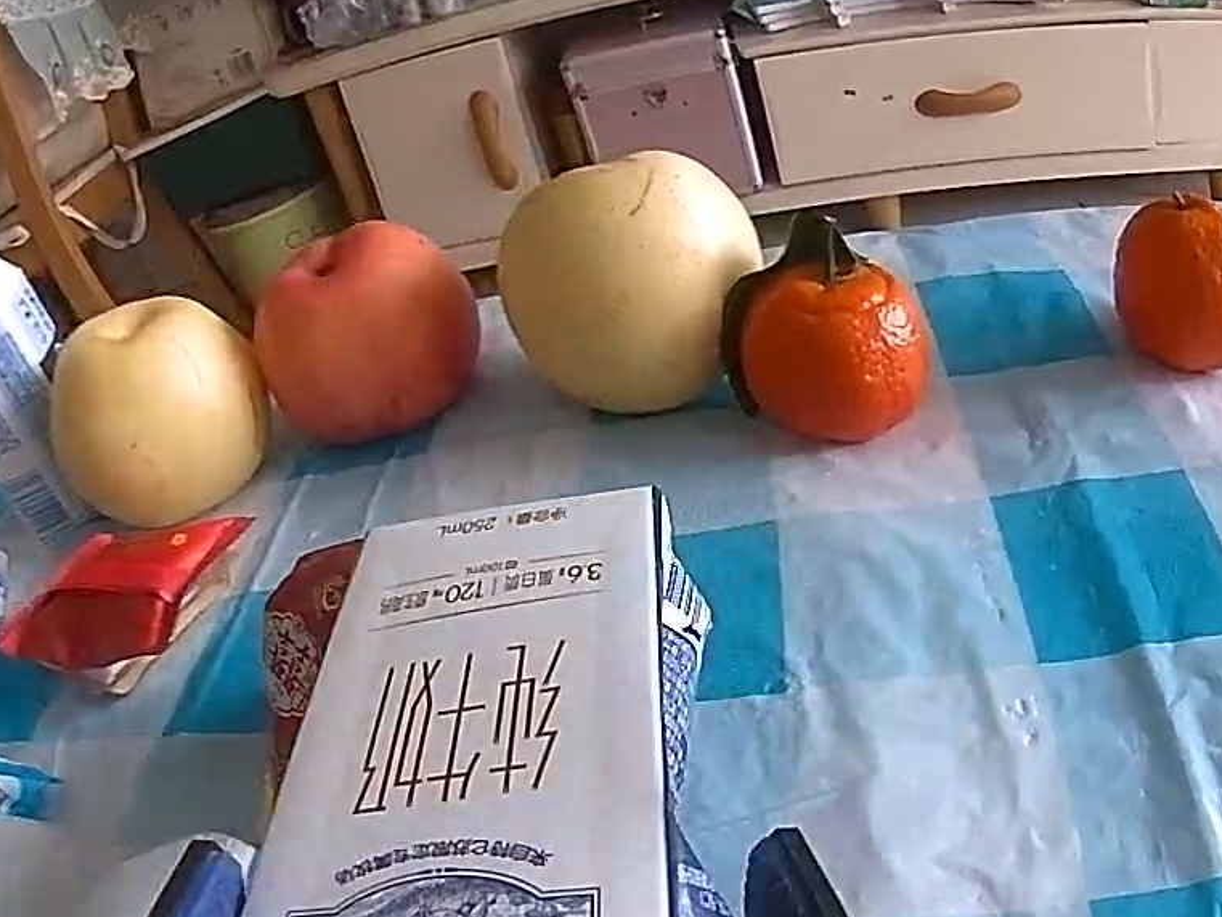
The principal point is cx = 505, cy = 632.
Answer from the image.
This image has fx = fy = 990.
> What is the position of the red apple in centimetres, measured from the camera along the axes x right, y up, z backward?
[-3.9, 8.8, -30.3]
